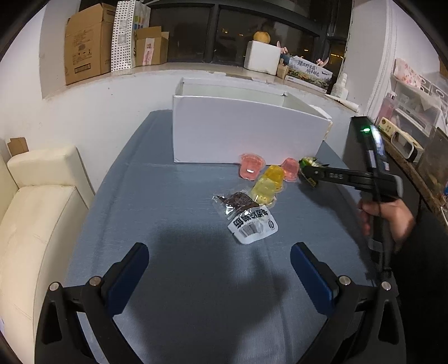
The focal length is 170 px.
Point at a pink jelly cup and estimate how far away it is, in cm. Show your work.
Location: (252, 163)
Endpoints: (251, 180), (253, 154)
Apparent size = √((253 - 251)² + (180 - 154)²) = 26 px
True size ≈ 4.4 cm
Distance = focal length · true size / apparent size = 170 · 4.4 / 26 = 28.8 cm
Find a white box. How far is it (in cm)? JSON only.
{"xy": [223, 118], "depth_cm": 24.2}
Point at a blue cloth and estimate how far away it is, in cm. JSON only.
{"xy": [210, 298], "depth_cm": 15.1}
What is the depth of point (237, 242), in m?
0.202
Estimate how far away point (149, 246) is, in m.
0.181
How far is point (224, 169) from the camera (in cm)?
29.6
